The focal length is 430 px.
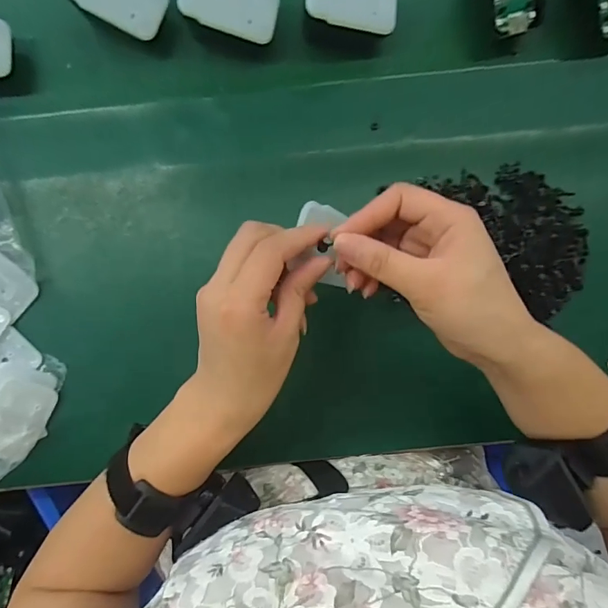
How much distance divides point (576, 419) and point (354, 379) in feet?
0.760

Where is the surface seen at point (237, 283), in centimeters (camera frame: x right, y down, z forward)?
(-3.6, -0.9, 22.5)

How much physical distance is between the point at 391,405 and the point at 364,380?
3.9 centimetres

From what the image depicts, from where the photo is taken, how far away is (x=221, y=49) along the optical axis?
1.175 ft

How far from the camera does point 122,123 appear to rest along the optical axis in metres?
0.349

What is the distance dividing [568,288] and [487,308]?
16.6 cm

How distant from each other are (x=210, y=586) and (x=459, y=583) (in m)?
0.115

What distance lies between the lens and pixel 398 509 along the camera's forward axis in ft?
0.715

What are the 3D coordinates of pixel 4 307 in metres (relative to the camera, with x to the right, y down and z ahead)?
(-0.239, 0.004, 0.328)

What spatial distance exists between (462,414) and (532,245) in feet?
0.589

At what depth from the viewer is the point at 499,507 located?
225mm

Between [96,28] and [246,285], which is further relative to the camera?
[96,28]

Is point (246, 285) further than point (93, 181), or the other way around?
point (93, 181)

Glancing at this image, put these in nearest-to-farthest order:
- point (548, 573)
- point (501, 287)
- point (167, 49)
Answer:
point (548, 573), point (501, 287), point (167, 49)

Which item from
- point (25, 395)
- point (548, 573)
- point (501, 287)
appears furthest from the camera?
point (25, 395)

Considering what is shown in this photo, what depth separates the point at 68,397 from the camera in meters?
0.335

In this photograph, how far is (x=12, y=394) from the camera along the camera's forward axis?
12.41 inches

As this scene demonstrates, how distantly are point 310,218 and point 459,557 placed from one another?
0.191m

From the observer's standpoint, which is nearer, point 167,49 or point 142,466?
point 142,466

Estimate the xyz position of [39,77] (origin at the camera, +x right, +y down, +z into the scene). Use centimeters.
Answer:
(-20.7, -17.4, 33.7)

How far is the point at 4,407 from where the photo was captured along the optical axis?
0.311m

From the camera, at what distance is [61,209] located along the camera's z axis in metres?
0.336

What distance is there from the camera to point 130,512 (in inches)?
9.91
